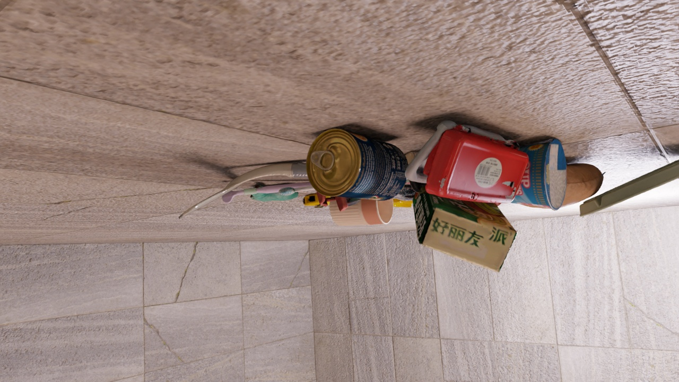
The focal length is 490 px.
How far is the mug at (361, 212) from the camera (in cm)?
99.1
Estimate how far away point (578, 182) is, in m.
0.86
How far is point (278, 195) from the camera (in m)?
0.90
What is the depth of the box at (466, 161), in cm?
59.0
